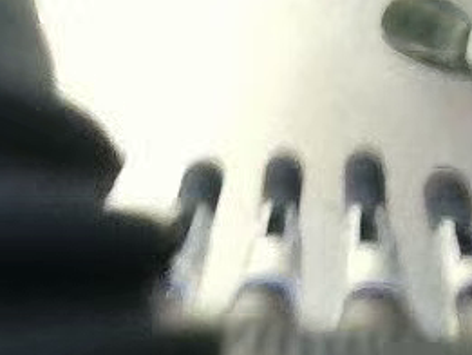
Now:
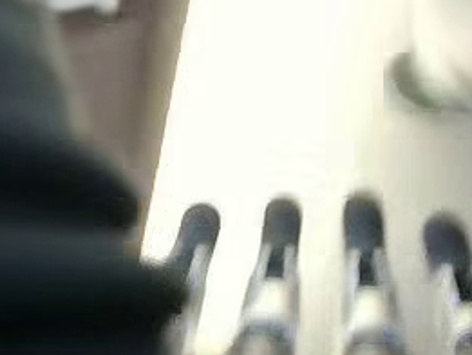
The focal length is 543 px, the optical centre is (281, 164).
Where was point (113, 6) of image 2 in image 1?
out of view
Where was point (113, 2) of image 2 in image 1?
out of view
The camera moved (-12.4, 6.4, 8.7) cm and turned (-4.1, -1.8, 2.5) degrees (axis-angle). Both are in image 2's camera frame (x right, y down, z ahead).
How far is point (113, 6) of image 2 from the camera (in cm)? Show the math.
Same point in image 1: out of view, so can't triangulate
Depth by eye: about 40.8 cm
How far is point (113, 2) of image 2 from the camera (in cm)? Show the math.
Same point in image 1: out of view, so can't triangulate
Depth by eye: about 40.2 cm
